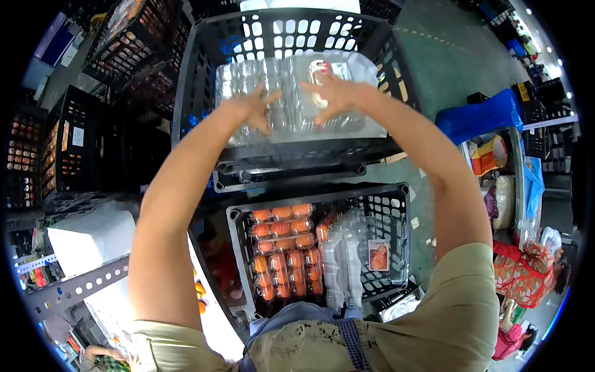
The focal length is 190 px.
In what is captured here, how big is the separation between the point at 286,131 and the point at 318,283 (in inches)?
16.71

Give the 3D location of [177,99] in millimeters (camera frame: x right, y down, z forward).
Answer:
(-210, -153, 270)

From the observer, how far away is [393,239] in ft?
1.768

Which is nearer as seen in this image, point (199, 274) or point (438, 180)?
point (438, 180)

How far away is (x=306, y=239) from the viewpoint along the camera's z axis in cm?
49.4

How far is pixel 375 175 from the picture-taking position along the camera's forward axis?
56.81 inches

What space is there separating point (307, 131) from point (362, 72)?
240mm

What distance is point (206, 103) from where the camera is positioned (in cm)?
38.5

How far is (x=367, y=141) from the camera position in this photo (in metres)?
0.291

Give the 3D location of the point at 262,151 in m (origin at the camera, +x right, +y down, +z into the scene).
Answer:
(-0.048, -0.049, 0.279)

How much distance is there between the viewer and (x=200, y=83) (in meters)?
0.348

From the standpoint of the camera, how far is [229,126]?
245 millimetres

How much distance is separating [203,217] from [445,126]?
1860 millimetres

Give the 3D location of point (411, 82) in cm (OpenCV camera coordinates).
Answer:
(24.5, -21.5, 30.5)

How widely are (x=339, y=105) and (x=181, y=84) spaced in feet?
1.000

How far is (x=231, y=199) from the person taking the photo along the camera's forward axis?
4.063 ft

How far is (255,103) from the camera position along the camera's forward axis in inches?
12.06

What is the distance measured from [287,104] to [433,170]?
348 mm

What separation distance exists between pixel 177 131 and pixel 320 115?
288mm
